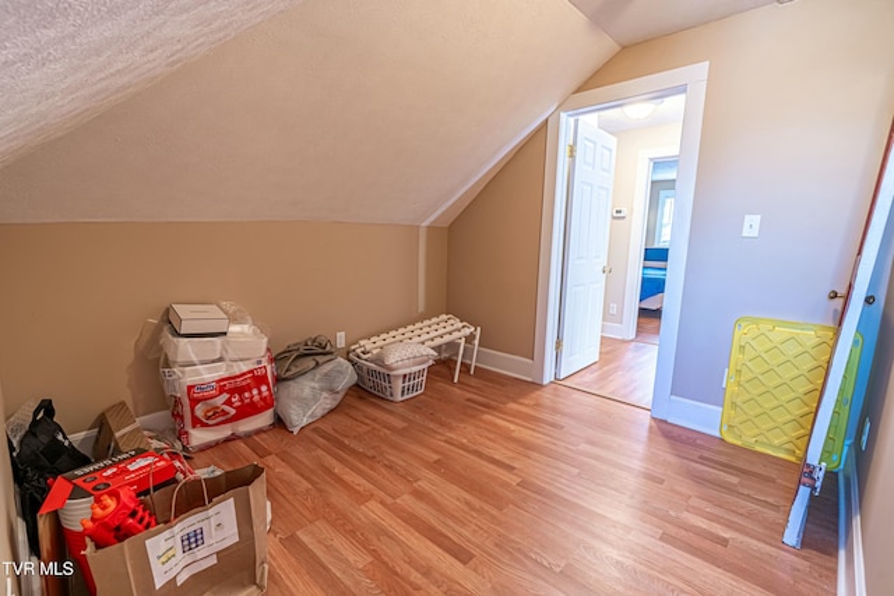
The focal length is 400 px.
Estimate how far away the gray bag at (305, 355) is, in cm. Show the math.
Endpoints: (275, 371), (333, 345)
Real size ≈ 39.0 cm
Size in the image = √((333 − 275)² + (371 − 345)²) = 64 px
Distance from the camera = focal length × real size / size in the image = 400 × 39.0 / 64 = 243.8 cm
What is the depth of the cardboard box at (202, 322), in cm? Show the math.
Endpoints: (168, 319), (229, 320)
Real size ≈ 30.9 cm
Size in the image = √((229 − 168)² + (320 − 319)²) = 61 px
Distance from the camera = focal length × real size / size in the image = 400 × 30.9 / 61 = 202.6 cm
